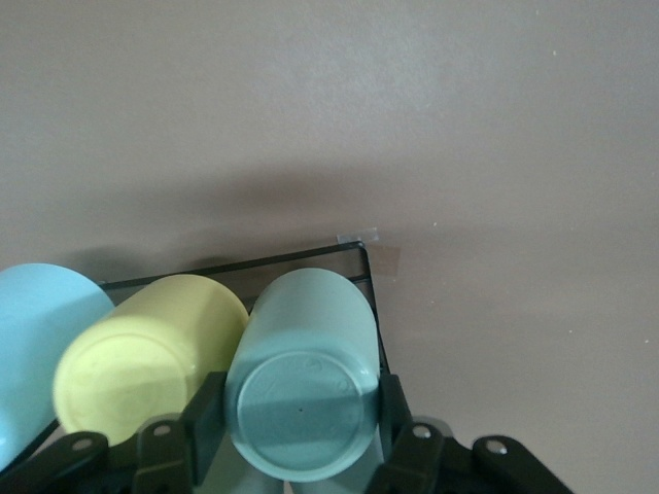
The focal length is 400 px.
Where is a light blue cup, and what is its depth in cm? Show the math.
Location: (301, 393)
Endpoints: (228, 372), (378, 377)
Apparent size = sqrt((378 - 228)**2 + (377 - 372)**2) = 150 px
Actual size ~ 5.3 cm
Depth = focal length * actual size / apparent size = 400 * 5.3 / 150 = 14.1 cm
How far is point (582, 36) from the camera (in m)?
0.263
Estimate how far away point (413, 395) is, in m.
0.340
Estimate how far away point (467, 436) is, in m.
0.354
